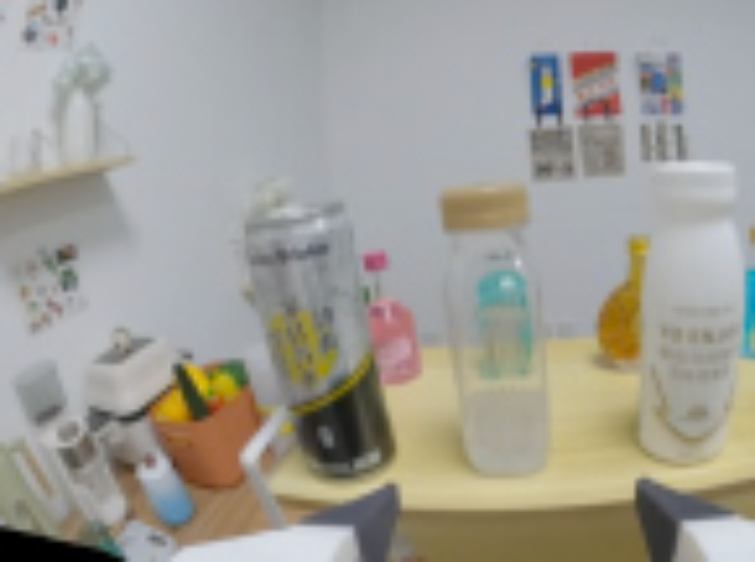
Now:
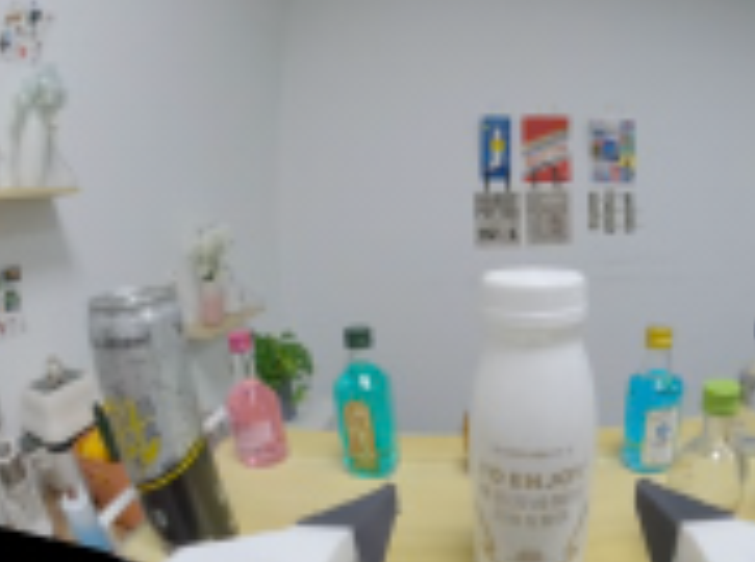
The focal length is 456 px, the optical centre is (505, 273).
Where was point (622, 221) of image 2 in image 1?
[674, 152]
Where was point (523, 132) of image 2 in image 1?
[571, 69]
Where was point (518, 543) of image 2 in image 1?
[689, 400]
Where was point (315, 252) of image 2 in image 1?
[371, 200]
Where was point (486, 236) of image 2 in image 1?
[543, 171]
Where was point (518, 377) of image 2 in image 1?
[694, 246]
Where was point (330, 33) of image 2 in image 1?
out of view
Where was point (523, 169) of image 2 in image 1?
[574, 104]
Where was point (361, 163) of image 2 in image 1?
[412, 109]
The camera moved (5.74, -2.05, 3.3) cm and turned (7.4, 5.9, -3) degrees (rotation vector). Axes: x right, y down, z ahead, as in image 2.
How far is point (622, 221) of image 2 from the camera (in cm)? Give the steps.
Same point in image 1: (674, 152)
Lens distortion: too large to triangulate
Estimated depth ~ 199.8 cm
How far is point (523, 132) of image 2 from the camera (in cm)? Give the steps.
Same point in image 1: (571, 69)
Lens distortion: too large to triangulate
Estimated depth ~ 193.6 cm
